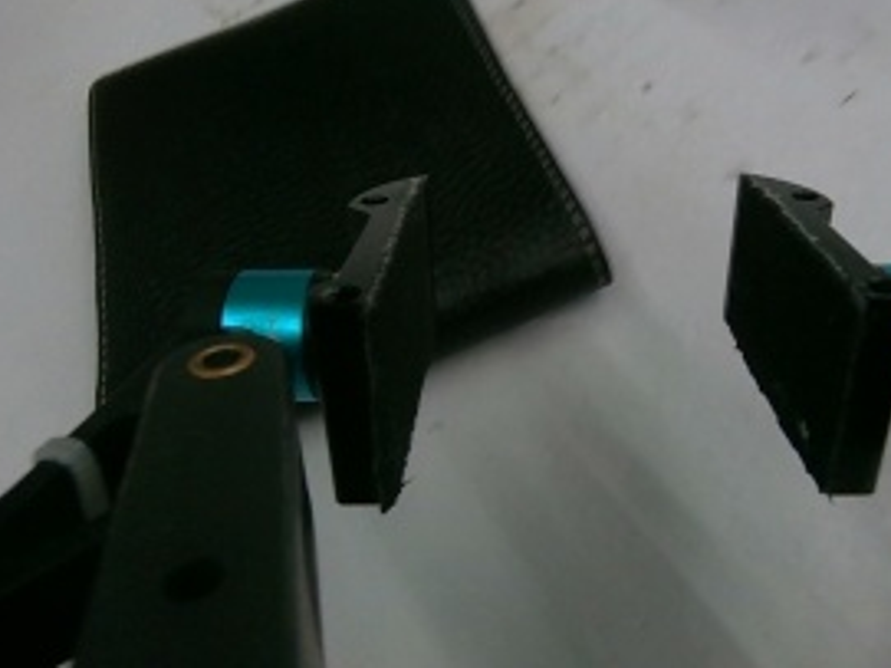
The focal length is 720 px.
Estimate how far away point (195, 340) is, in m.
0.077
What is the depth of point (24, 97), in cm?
20.2
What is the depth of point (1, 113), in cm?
20.0
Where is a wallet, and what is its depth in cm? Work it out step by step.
Position in the image: (343, 97)
Opposite edges: (99, 287), (528, 112)
Apparent size = sqrt((528 - 99)^2 + (287 - 112)^2) = 463 px
Physical size ≈ 10.3 cm
Distance from the camera = focal length * physical size / apparent size = 720 * 10.3 / 463 = 16.0 cm
